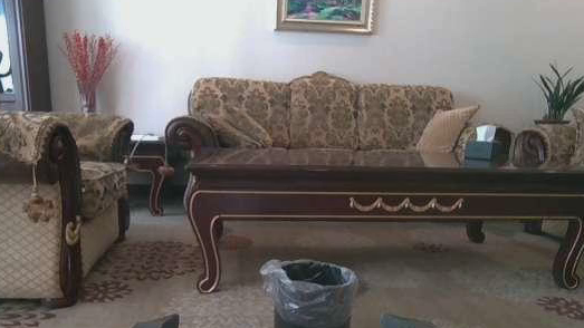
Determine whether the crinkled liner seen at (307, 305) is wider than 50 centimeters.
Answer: No
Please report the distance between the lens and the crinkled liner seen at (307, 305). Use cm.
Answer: About 112.2 centimeters from the camera.
